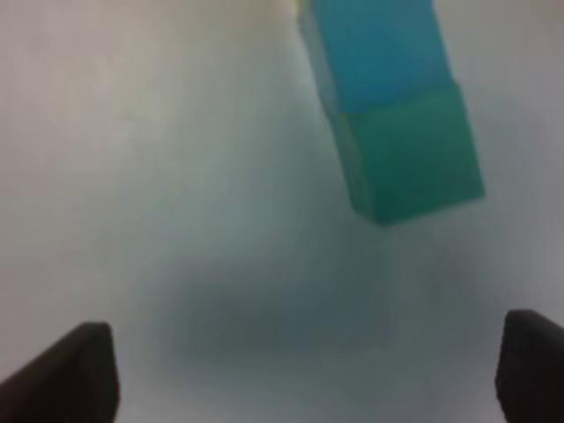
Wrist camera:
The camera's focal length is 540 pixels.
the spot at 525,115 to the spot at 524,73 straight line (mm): 18
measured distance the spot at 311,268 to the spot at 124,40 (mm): 118
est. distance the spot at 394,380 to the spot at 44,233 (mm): 159
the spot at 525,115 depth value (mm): 238
